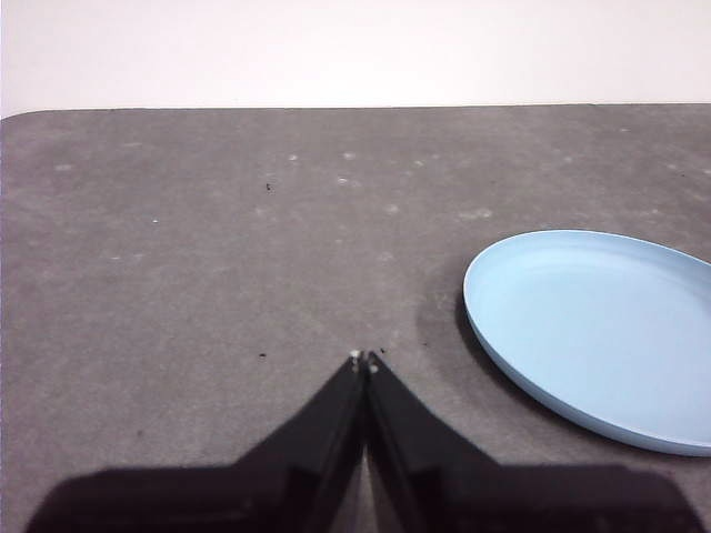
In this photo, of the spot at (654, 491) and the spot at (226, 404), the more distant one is the spot at (226, 404).
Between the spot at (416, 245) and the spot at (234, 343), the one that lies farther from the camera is the spot at (416, 245).
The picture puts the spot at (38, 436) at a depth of 249 mm.
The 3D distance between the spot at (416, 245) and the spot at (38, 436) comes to 284 mm.
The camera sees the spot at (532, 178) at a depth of 550 mm.
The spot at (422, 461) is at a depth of 79 mm.
